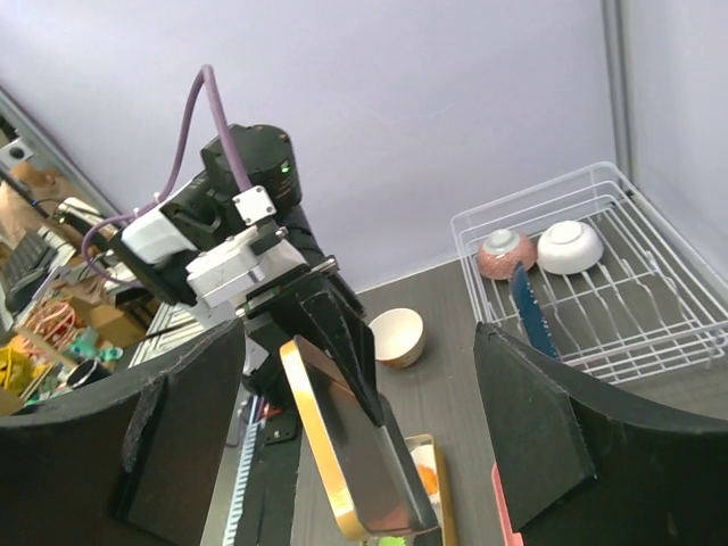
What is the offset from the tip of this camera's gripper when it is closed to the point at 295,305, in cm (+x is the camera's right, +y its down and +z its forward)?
(-4.6, 0.5, 15.9)

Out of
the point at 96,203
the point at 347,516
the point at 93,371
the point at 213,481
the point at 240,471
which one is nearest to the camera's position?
the point at 213,481

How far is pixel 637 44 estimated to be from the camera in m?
0.704

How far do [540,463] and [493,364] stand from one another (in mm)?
37

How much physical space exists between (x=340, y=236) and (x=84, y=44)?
0.586 metres

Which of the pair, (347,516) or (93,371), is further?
(93,371)

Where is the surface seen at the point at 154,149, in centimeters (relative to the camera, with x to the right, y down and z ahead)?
(-42.2, -24.5, 88.3)

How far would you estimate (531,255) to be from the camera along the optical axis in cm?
82.8

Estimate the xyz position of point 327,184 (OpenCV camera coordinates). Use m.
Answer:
(-0.081, -0.183, 0.931)

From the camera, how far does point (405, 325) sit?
2.687 feet

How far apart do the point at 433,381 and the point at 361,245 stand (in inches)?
15.18

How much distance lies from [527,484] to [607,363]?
64.4cm

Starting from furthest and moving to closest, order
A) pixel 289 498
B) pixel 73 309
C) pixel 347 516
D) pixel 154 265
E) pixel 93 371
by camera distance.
pixel 73 309 → pixel 93 371 → pixel 289 498 → pixel 154 265 → pixel 347 516

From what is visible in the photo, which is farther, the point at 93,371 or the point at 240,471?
the point at 93,371

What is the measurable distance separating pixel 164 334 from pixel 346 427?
113.5 cm

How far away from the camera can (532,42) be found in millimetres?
751

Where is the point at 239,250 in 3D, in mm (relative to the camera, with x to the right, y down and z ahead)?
(-72, -12, 254)

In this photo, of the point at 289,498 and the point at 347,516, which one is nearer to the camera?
the point at 347,516

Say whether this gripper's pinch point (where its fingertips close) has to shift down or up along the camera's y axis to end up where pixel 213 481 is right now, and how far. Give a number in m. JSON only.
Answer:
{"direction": "down", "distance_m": 0.039}

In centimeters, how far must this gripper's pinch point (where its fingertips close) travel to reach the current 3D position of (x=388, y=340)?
68.7

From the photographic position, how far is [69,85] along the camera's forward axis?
803mm

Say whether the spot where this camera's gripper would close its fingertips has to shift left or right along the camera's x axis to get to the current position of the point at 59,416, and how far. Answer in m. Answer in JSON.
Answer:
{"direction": "left", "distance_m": 0.041}

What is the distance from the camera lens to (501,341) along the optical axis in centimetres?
12.1

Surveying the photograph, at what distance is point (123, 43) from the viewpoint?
756 millimetres

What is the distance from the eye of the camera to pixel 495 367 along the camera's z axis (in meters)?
0.125

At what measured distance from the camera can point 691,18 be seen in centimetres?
55.7

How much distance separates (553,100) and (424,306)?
1.496ft
